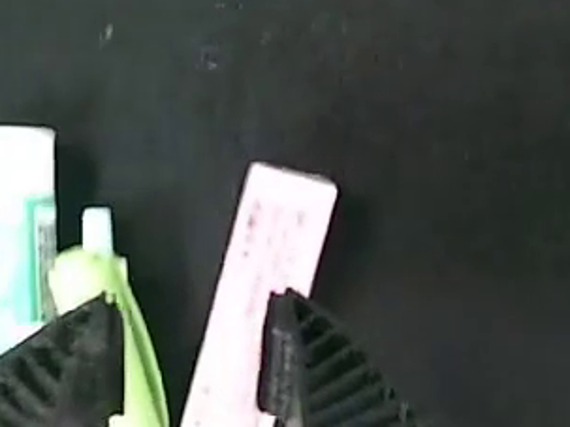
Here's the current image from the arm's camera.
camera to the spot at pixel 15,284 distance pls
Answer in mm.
approx. 158 mm
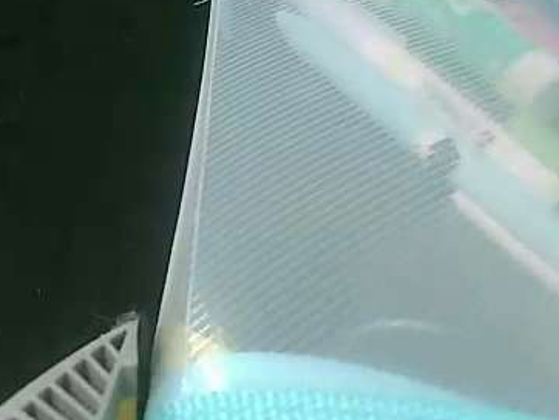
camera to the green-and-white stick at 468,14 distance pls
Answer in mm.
approx. 248 mm
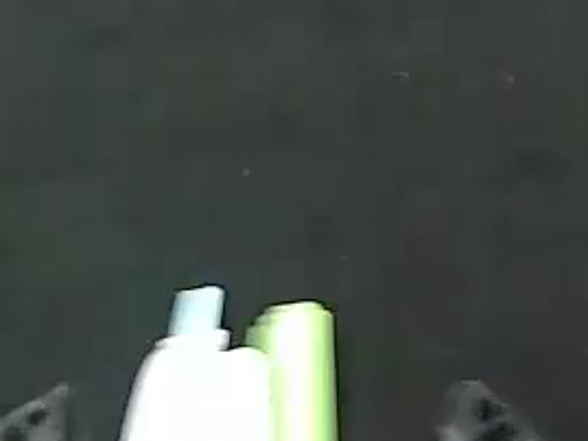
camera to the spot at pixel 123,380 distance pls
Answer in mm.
approx. 226 mm
